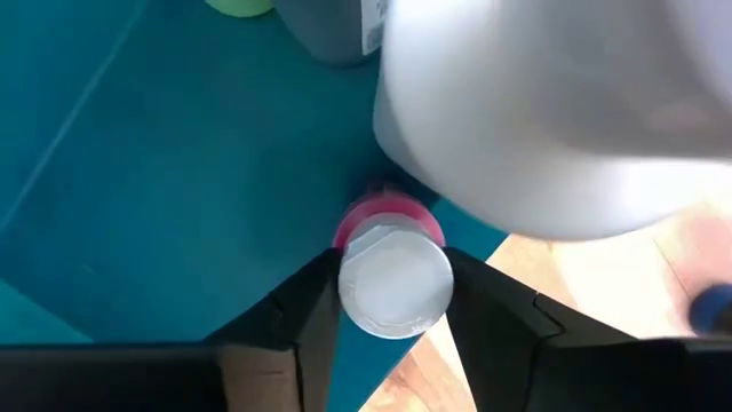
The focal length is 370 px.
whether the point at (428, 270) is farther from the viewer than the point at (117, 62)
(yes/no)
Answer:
no
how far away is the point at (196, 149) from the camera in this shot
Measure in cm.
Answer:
About 18.0 cm from the camera.
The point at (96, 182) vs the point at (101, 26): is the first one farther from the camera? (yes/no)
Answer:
yes
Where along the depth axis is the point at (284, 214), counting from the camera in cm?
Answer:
The depth is 18.5 cm.
